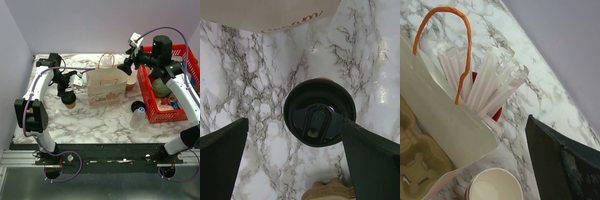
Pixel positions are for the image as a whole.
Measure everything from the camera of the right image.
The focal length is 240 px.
<question>The tray at pixel (404, 145) vs the point at (524, 118), which is nearer the lens? Reply in plain English.</question>
<answer>For the tray at pixel (404, 145) versus the point at (524, 118), closer to the camera is the tray at pixel (404, 145).</answer>
<question>Estimate the distance that separates the point at (524, 118) and the tray at pixel (404, 145). Report lengths in millimeters. A rough figure will do. Reply in plain English.</question>
<answer>Taking depth into account, the point at (524, 118) and the tray at pixel (404, 145) are 279 mm apart.</answer>
<question>Order the point at (528, 36) and the point at (496, 56) by distance to the camera: which is closest? Reply in plain English.</question>
<answer>Of the point at (528, 36) and the point at (496, 56), nearest the camera position is the point at (496, 56).</answer>
<question>Between the point at (535, 26) and the point at (501, 148), which is further from where the shot was taken? Reply in plain English.</question>
<answer>When the point at (501, 148) and the point at (535, 26) are compared by camera distance, the farther is the point at (535, 26).</answer>
<question>In this picture, how far from the camera is the point at (579, 51) (millimeters)? A rough figure will do. Reply in plain English.</question>
<answer>In this image, the depth of the point at (579, 51) is roughly 575 mm.</answer>
<question>How far into the scene is the point at (519, 121), counting from the camera (millimeters)? A rough figure will do. Reply in plain English.</question>
<answer>The camera's distance to the point at (519, 121) comes out to 569 mm.</answer>
